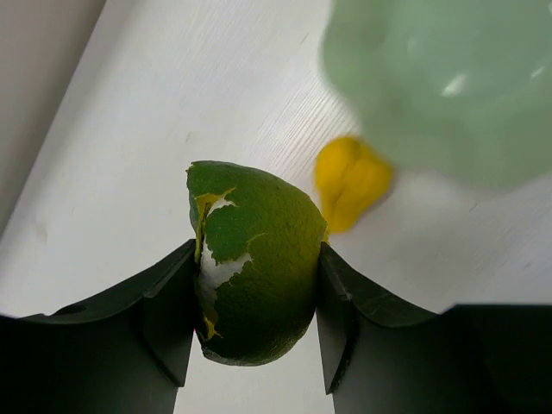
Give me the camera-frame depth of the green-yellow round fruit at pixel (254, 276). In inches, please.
4.1
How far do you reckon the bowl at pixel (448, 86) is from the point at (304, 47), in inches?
5.0
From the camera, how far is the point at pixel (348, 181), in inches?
10.4
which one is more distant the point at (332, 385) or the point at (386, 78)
point at (386, 78)
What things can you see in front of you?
A green object with a torn surface, a small yellow object, a pale green dish, a white surface
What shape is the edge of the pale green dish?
Wavy, scalloped
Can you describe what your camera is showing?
My black gripper is holding a worn green fruit-like object above a white surface, with a small yellow object and a pale green scalloped dish nearby.
